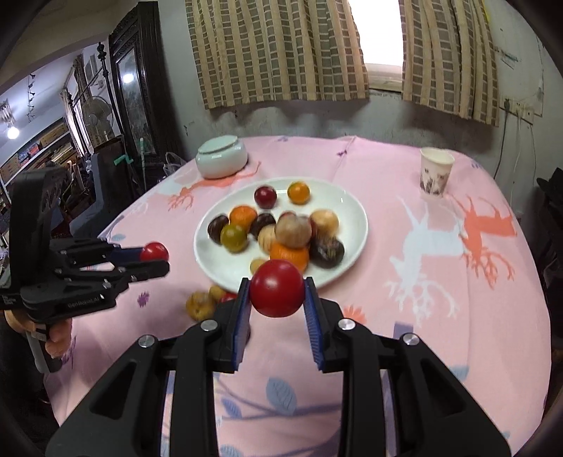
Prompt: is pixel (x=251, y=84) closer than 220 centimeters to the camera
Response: Yes

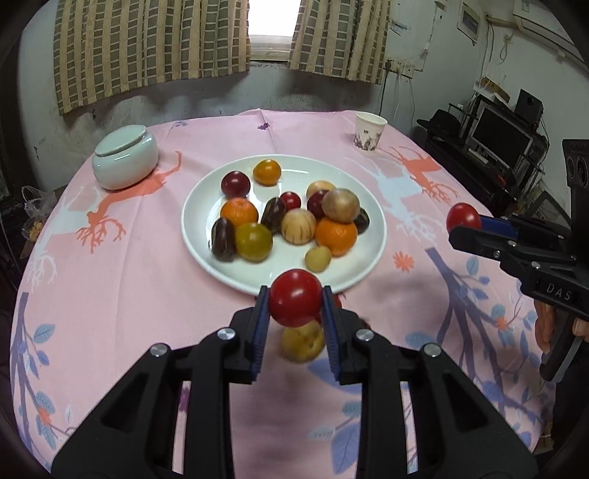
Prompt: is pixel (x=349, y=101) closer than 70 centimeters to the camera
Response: No

